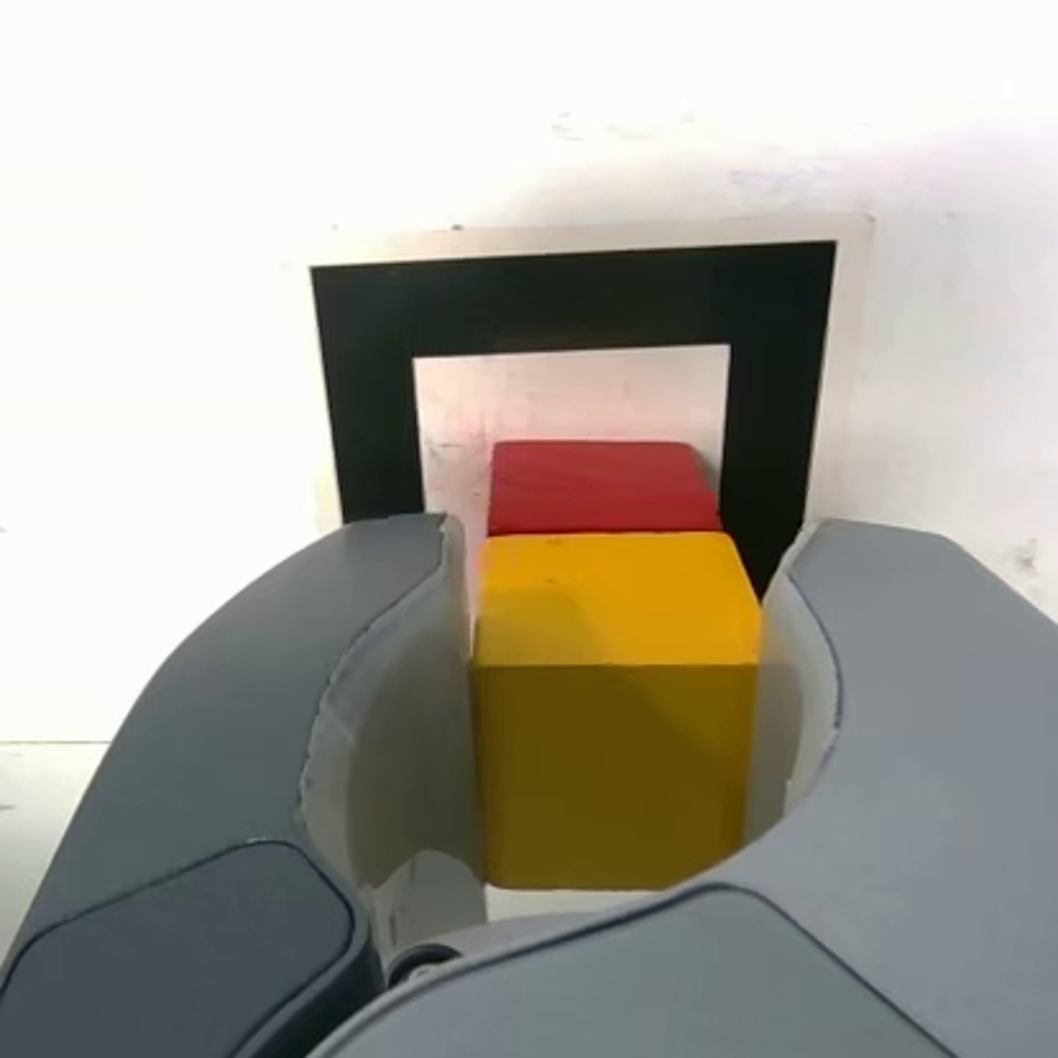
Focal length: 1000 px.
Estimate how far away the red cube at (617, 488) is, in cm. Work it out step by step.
Real span ≈ 3.9 cm
Edge pixels: (491, 488), (711, 488)
Span in the image = 711 - 491 = 220 px
Depth = focal length * real span / span in the image = 1000 * 3.9 / 220 = 17.7 cm
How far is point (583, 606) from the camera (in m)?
0.14
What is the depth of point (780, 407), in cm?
19.7
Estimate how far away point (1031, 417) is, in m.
0.20
